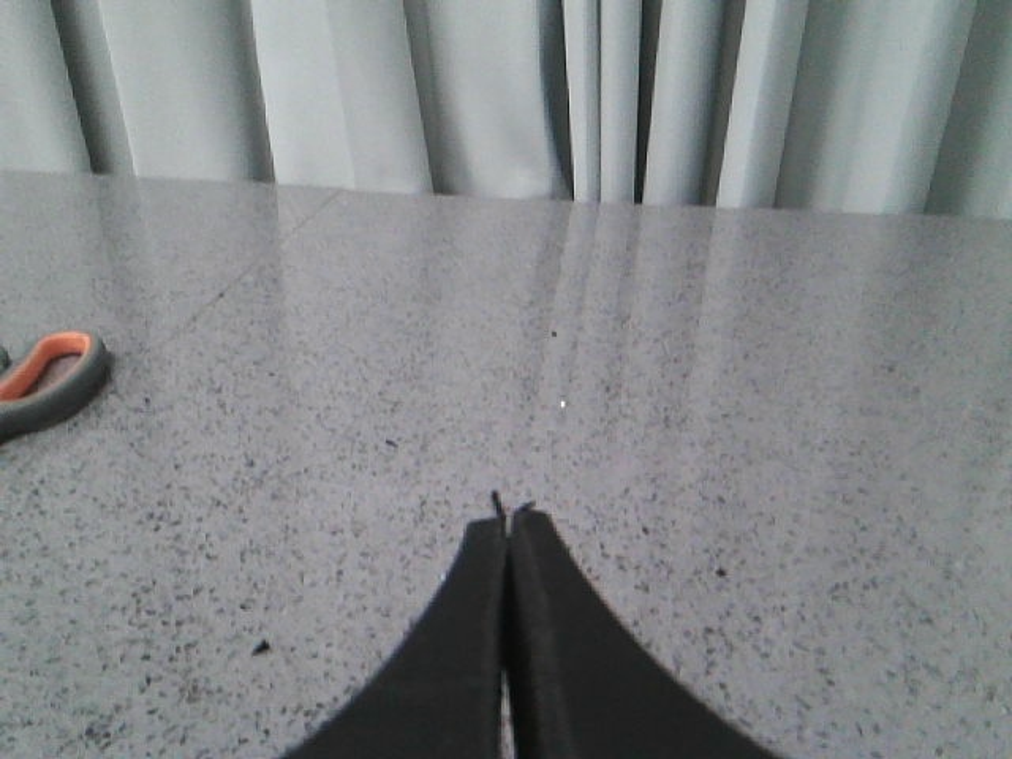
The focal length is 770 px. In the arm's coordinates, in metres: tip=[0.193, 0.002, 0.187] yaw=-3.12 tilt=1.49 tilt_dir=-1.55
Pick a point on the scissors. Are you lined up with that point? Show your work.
Scissors: at (37, 402)
Where the gripper would land if lowered straight down: below the picture
Gap right in the picture ≈ -0.178 m
Gap up in the picture ≈ 0.171 m
Picture right, in the arm's axes = (cos(yaw), sin(yaw)) = (cos(-3.12), sin(-3.12)) = (-1.000, -0.022)
Picture up, in the arm's axes = (-sin(yaw), cos(yaw)) = (0.022, -1.000)
Move = gap right × picture right + gap up × picture up = -0.178 × (-1.000, -0.022) + 0.171 × (0.022, -1.000) = (0.182, -0.167) m
New position = tip + move = (0.193, 0.002) + (0.182, -0.167) = (0.375, -0.165) m
Distance to move = √(0.182² + (-0.167)²) = 0.247 m
Lined up (within 0.02 m)? 0.247 ≥ 0.02, so no
